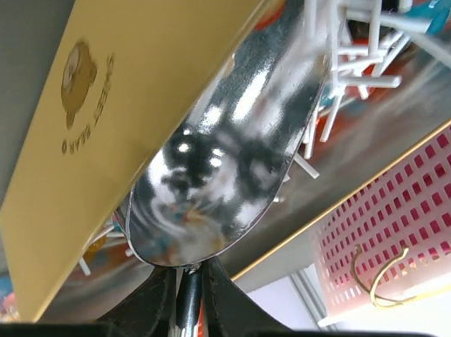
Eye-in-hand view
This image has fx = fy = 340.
Q1. Depth estimate for the shiny metal scoop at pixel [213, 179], please. Give it in cm.
A1. Approx. 11.8 cm.

Q2. Please report the left/right offset of the shiny metal scoop from the gripper. Give it in cm.
A2. Right: 0.8 cm.

